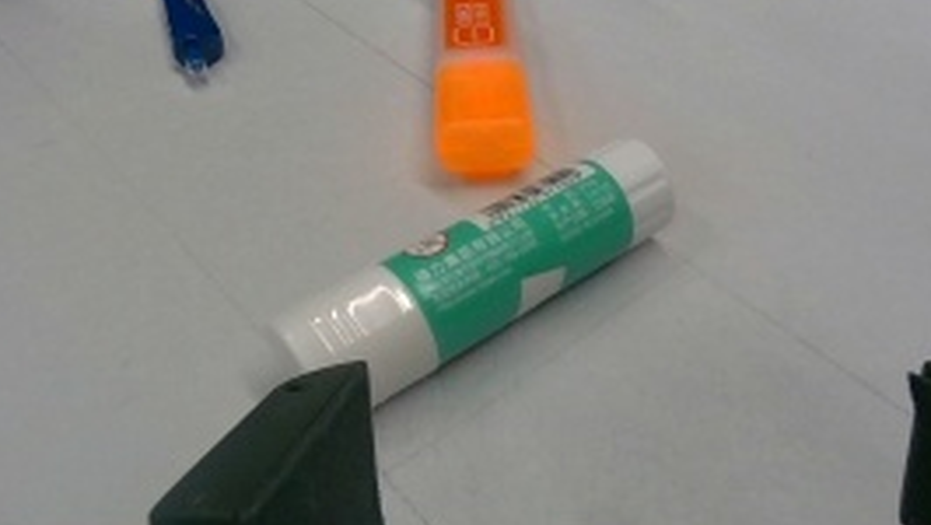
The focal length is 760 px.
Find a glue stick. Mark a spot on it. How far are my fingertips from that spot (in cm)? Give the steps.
Where the fingertips would meet: at (632, 410), depth ≈ 11.2 cm
Glue stick: at (477, 264), depth ≈ 16.0 cm
Forward = object depth - fingertip depth = 16.0 - 11.2 = 4.8 cm
Right of the fingertips ≈ -2.9 cm
Down from the fingertips ≈ -2.8 cm
Total distance = √(forward² + right² + down²) = √(4.8² + (-2.9)² + (-2.8)²) = 6.3 cm
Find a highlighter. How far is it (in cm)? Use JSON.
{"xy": [477, 78], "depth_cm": 21.3}
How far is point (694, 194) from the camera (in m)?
0.211
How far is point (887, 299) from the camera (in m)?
0.188
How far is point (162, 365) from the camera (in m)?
0.172
